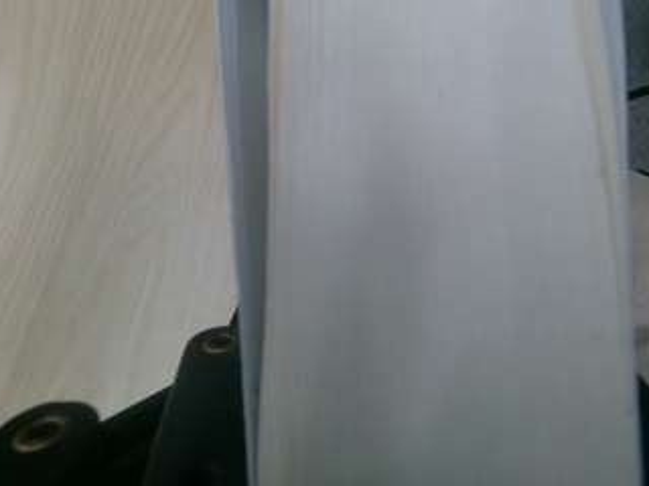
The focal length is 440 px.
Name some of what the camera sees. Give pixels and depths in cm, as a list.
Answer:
- page block (441, 244): 6.1 cm

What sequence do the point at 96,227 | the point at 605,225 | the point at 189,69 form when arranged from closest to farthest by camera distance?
the point at 605,225 < the point at 96,227 < the point at 189,69

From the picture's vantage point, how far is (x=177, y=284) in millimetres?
281

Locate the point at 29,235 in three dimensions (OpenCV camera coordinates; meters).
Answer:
(-0.190, -0.005, 0.283)

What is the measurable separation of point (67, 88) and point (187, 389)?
314mm

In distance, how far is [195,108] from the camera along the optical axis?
0.311m

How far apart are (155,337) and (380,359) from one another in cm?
24.4

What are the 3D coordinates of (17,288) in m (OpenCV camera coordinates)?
(-0.192, 0.029, 0.275)

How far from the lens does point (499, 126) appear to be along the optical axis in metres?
0.062

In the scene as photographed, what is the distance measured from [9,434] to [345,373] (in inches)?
1.98

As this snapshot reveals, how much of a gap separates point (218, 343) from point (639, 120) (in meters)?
1.356

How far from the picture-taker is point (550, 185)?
2.41 inches

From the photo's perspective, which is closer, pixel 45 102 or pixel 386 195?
pixel 386 195

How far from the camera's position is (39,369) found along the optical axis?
0.265m

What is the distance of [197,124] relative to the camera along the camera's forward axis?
0.309 metres

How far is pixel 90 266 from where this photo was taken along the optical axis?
28.1cm

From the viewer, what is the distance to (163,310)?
27.7cm
